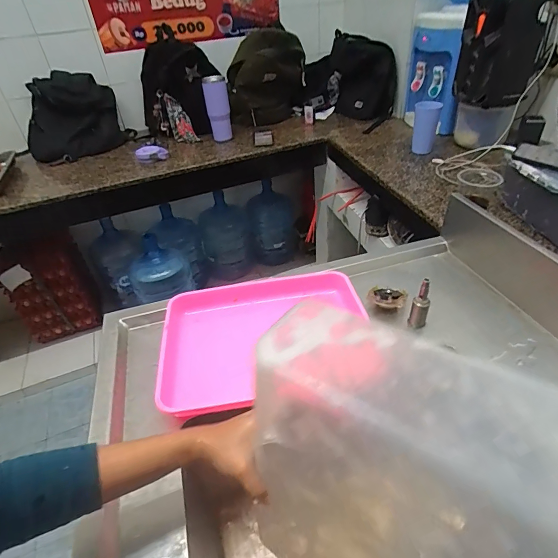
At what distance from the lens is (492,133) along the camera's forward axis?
114.4 centimetres

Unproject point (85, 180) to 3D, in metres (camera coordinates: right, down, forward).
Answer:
(-0.658, -0.335, 1.241)

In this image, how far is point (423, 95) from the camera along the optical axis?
1345 mm

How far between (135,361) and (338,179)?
3.658 ft

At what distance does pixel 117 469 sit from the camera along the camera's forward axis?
0.354 metres

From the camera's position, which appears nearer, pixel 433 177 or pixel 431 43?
pixel 433 177

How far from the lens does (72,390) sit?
160.4 cm

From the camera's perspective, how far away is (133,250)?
173.4 centimetres

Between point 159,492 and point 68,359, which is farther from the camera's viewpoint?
point 68,359

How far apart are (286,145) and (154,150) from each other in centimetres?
49.0

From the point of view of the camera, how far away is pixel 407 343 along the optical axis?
0.271 metres

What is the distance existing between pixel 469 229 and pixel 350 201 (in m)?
0.664

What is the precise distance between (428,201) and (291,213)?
3.520ft

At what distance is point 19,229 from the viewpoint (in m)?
1.187

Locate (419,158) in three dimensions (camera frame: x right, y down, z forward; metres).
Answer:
(0.478, -0.409, 1.242)

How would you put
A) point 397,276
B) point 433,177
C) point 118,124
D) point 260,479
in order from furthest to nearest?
1. point 118,124
2. point 433,177
3. point 397,276
4. point 260,479

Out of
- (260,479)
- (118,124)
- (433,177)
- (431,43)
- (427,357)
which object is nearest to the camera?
(427,357)

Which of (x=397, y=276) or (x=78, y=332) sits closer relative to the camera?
(x=397, y=276)

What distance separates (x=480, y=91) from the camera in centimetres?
109.7

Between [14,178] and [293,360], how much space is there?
148.7 centimetres

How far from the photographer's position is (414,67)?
1.328 m

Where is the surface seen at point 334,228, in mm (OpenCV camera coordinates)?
(259, -238, 1712)

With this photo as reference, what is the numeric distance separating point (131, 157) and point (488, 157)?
119.5cm
